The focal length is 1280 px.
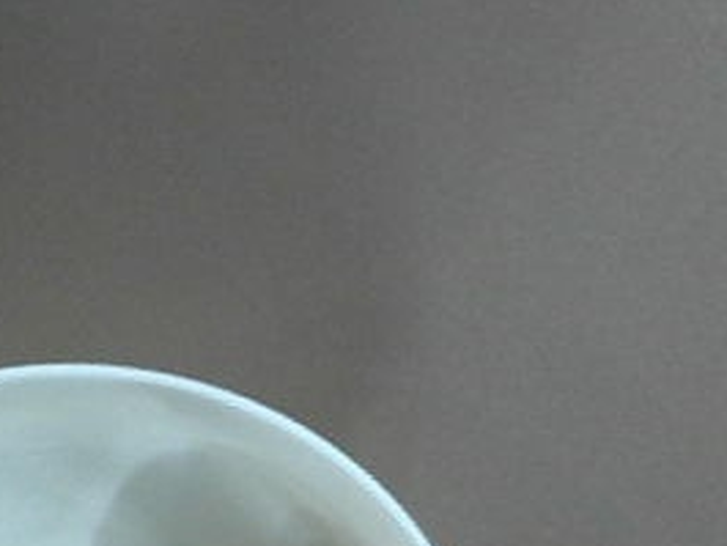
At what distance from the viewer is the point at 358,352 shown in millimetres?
216

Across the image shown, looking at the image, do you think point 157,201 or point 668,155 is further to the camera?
point 668,155

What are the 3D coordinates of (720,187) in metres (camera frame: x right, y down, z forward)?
(0.061, -0.014, 0.231)

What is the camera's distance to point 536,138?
223 millimetres

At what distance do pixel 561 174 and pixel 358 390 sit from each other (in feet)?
0.166

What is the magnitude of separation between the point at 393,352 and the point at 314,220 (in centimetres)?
2.6

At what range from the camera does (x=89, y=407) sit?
0.176 metres

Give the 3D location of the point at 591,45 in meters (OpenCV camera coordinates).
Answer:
(0.038, -0.038, 0.225)

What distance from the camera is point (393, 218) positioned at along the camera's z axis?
0.217 metres

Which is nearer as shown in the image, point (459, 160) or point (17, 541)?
point (17, 541)

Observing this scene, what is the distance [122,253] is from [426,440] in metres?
0.061

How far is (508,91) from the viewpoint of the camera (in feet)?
0.726

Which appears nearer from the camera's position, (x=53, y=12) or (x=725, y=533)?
(x=53, y=12)

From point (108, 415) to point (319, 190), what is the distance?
56mm

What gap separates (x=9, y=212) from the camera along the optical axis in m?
0.200

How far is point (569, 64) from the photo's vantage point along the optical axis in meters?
0.224

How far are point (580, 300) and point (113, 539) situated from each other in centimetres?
8.9

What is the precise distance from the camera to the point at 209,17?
0.683 ft

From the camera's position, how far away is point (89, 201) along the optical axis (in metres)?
0.204

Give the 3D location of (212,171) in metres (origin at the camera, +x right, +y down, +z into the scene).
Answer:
(-0.025, -0.017, 0.209)

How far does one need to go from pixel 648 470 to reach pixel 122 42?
0.382 ft
